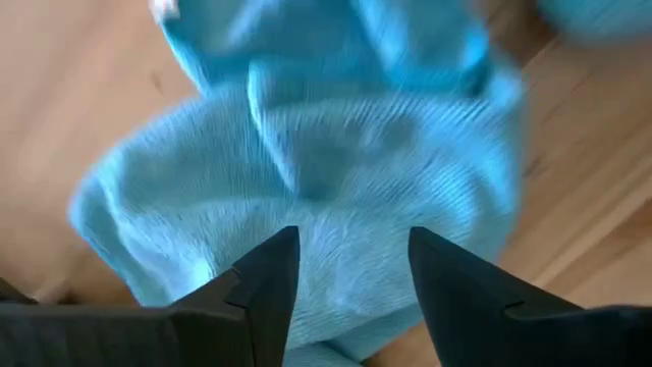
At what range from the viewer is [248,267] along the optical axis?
0.075 metres

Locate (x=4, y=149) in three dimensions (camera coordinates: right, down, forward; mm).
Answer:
(-160, -18, 161)

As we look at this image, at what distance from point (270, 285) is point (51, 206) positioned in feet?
0.531

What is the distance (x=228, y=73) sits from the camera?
137mm

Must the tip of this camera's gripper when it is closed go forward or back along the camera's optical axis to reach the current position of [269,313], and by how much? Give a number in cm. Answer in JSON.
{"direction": "back", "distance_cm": 4.0}

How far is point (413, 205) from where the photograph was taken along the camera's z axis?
0.134 meters

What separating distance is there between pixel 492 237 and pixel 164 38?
0.164m

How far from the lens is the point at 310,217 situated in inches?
5.22

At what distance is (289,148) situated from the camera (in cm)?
12.8

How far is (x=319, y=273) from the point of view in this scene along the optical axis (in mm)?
131

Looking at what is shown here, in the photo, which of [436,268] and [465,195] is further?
[465,195]

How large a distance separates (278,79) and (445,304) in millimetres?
95

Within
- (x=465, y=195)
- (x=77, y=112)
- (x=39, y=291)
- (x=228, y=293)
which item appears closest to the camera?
(x=228, y=293)

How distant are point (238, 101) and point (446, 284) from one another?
0.342ft

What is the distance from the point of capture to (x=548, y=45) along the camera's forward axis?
140mm

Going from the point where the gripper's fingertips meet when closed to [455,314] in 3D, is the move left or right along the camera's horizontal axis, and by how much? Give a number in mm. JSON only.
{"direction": "right", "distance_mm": 19}

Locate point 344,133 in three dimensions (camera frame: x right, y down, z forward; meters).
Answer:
(0.006, -0.021, 0.127)

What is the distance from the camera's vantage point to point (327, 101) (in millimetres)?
126

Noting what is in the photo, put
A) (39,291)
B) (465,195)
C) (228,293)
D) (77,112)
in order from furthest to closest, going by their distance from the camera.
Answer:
1. (39,291)
2. (77,112)
3. (465,195)
4. (228,293)

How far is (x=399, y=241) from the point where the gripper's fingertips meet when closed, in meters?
0.025

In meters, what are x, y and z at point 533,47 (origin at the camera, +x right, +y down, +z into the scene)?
(0.088, -0.060, 0.140)

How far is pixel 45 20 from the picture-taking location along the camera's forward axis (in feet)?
0.483

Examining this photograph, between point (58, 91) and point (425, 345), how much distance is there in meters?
0.221

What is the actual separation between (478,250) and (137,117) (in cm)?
16.2

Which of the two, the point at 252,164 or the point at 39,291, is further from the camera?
the point at 39,291

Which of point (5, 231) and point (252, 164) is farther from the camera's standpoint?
point (5, 231)

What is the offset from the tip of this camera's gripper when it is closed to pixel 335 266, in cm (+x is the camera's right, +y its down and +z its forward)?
(-0.7, 1.2, 2.1)
